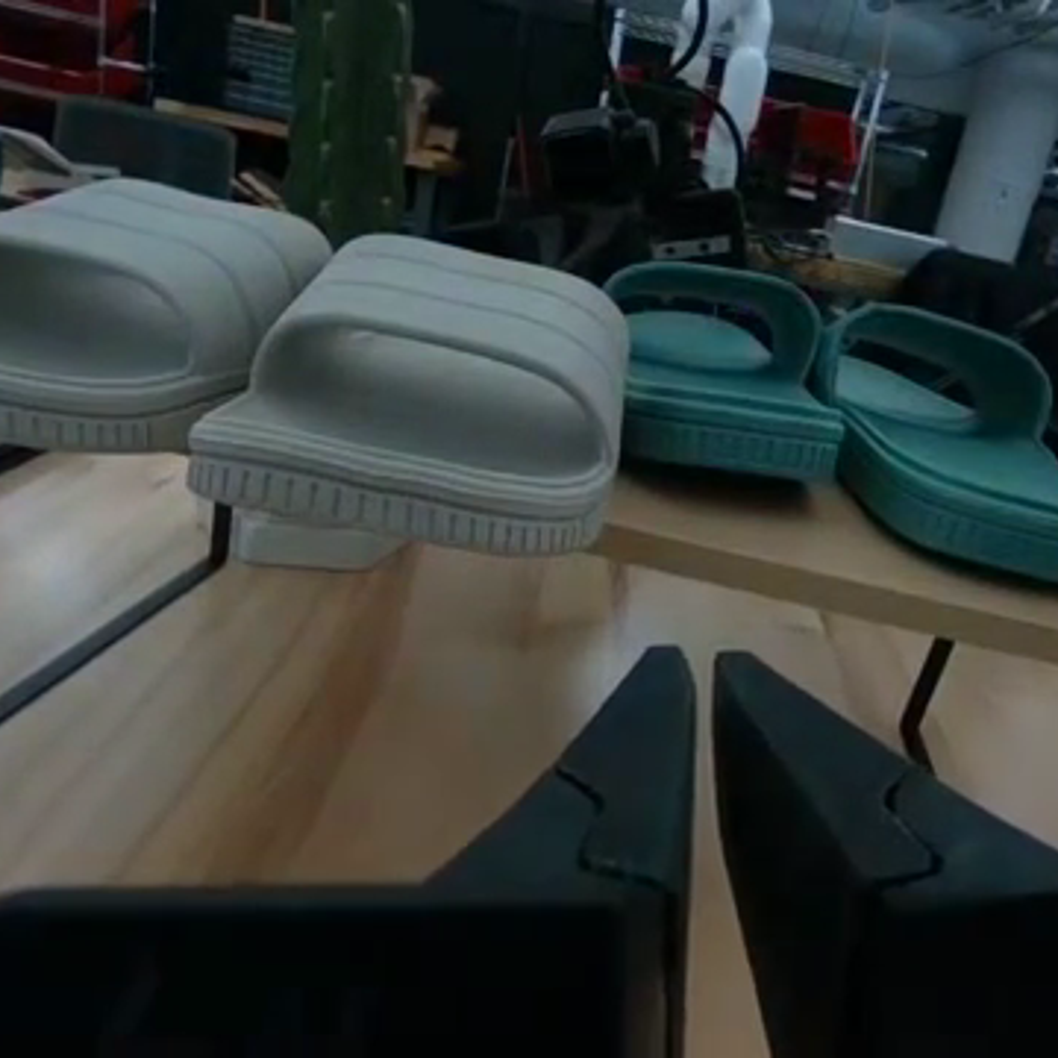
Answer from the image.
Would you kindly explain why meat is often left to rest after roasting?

Resting lets the juices settle back through the meat, so less is lost when it is carved.

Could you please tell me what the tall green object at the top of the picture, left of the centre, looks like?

It looks like a green cactus with pale marks running down it.

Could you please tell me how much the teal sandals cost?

Sorry, the photo can't show that.

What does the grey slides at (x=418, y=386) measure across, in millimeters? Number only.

100

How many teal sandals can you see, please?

There are two teal sandals.

